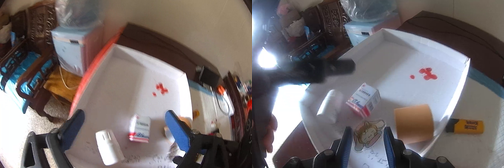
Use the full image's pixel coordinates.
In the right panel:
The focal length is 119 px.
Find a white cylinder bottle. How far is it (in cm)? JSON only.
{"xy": [330, 107], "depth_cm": 19.6}
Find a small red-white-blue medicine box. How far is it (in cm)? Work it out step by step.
Pixel: (364, 101)
Edges: (355, 112), (373, 87)
Size in the image = √((373 - 355)² + (112 - 87)²) = 31 px
True size ≈ 5.0 cm
Depth = focal length × true size / size in the image = 119 × 5.0 / 31 = 19.2 cm
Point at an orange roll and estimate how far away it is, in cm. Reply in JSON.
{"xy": [414, 123], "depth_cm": 13.2}
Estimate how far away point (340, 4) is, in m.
0.748
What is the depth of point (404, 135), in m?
0.133
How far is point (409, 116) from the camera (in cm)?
13.8
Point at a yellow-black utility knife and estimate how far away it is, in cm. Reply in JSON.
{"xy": [465, 126], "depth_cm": 13.5}
